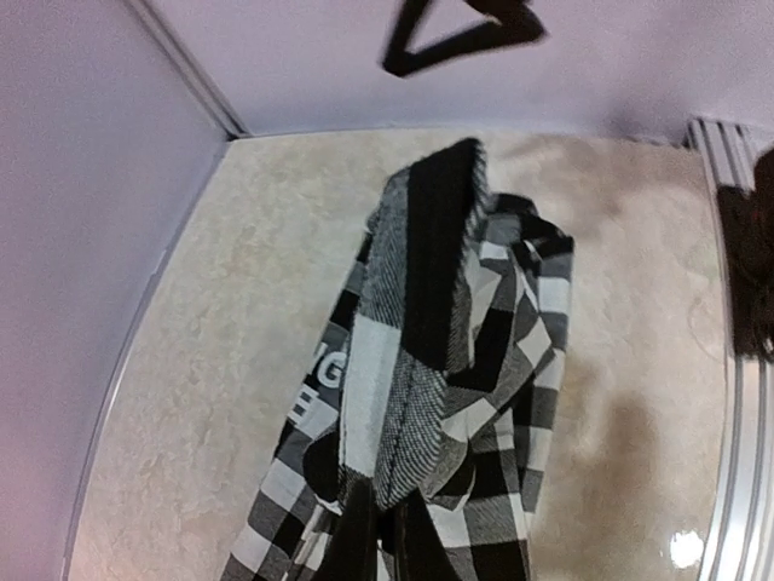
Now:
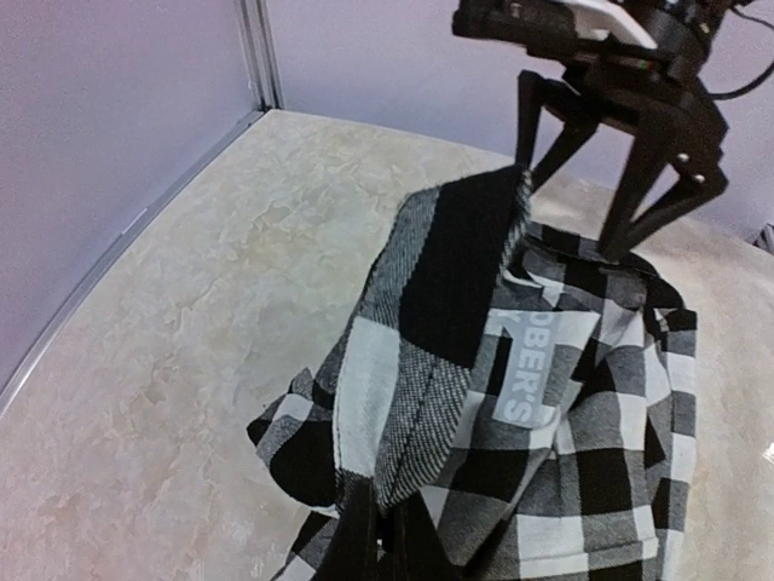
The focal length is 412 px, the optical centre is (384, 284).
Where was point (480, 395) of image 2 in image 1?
hidden
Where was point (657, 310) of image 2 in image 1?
[529, 242]
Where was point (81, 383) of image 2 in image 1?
[150, 384]
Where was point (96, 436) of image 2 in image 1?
[165, 414]
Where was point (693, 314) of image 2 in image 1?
[569, 239]
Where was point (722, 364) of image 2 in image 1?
[609, 277]
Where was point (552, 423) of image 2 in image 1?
hidden
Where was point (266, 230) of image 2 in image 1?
[242, 248]
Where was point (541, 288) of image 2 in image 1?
hidden
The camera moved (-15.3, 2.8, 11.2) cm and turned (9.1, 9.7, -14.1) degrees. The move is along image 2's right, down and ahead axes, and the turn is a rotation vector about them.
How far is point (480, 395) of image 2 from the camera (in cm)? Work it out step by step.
Match in image 1: hidden, so can't triangulate
Depth ≈ 24.4 cm
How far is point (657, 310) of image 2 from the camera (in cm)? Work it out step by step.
Match in image 1: (529, 242)
Lens distortion: too large to triangulate
Depth ≈ 29.0 cm
